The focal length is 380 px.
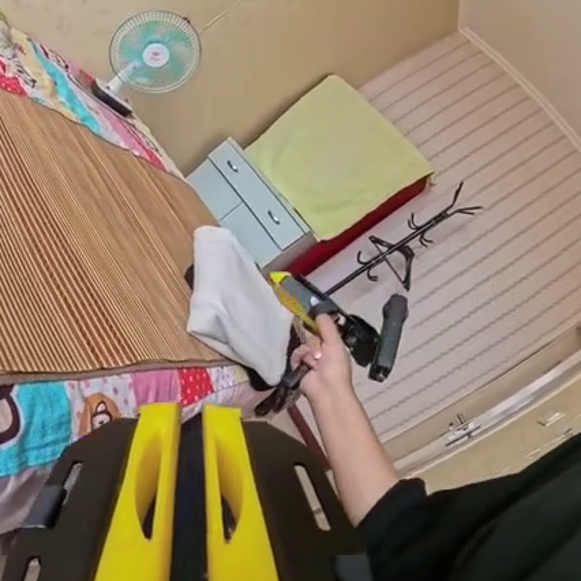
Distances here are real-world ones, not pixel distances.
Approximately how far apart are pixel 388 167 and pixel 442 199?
2.655 feet

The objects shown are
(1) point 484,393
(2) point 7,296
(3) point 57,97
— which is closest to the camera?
(2) point 7,296

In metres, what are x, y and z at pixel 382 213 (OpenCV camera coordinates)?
(0.969, -0.829, 4.131)

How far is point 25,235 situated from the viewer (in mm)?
757

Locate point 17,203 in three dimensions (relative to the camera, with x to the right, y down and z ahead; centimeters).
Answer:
(-64.8, -26.3, 80.9)

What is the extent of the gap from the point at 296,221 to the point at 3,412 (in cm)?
355.4

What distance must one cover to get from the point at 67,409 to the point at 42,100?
5.268 ft

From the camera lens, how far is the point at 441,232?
166.89 inches

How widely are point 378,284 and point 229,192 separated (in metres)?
1.812

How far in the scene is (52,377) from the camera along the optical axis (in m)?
0.563

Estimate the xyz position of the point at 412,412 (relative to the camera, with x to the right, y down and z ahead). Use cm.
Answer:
(139.1, 125.6, 407.9)

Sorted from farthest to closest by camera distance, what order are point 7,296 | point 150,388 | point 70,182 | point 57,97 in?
point 57,97 > point 70,182 > point 150,388 > point 7,296

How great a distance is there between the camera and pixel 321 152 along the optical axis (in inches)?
160.52

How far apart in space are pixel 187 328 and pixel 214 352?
130 mm

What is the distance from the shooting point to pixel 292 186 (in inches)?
161.65

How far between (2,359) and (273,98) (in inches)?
165.04

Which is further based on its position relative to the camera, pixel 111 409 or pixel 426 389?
pixel 426 389

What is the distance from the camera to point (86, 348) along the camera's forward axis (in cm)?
68.6

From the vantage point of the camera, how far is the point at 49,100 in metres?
1.539

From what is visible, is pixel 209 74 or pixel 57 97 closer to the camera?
pixel 57 97

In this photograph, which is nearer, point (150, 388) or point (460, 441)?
point (150, 388)

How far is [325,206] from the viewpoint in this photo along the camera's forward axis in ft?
13.181

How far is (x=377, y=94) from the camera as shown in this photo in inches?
180.50
